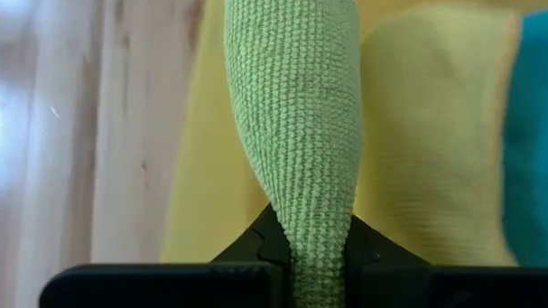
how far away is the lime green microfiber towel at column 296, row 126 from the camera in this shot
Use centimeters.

7.7 cm

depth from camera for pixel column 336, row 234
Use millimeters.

71 mm

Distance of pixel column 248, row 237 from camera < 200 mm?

yes

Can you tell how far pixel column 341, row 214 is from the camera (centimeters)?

7.5 cm

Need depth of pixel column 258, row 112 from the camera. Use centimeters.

8.1 cm

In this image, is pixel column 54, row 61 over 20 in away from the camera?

no

